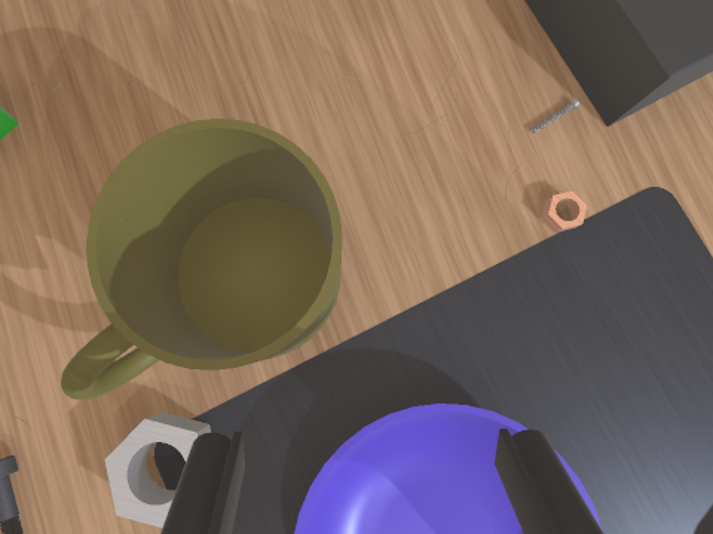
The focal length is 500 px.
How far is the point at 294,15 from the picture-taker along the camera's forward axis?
0.25 m

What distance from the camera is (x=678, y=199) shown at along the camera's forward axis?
24.4cm

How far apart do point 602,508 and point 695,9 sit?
0.691 ft

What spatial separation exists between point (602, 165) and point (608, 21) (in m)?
0.06

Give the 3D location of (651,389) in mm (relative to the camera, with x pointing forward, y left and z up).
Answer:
(231, -132, -55)

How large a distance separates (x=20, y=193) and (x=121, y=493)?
0.484 ft

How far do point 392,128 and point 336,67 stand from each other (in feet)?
0.14

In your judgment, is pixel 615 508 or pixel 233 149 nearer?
pixel 233 149

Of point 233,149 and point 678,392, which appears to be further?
point 678,392

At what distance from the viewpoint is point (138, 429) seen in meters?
0.20

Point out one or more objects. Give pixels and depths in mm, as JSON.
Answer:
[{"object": "bolt", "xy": [2, 491], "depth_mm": 203}, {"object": "mug", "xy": [208, 254], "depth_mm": 228}, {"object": "nut", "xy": [134, 472], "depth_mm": 204}]

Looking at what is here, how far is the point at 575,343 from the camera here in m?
0.23

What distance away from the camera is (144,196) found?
171 millimetres

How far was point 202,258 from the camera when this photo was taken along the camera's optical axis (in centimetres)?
22.7

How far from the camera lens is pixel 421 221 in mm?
238

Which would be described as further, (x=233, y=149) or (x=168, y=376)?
(x=168, y=376)

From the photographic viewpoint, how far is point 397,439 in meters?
0.21

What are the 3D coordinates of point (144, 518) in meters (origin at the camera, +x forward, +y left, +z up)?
(0.195, 0.084, -0.100)
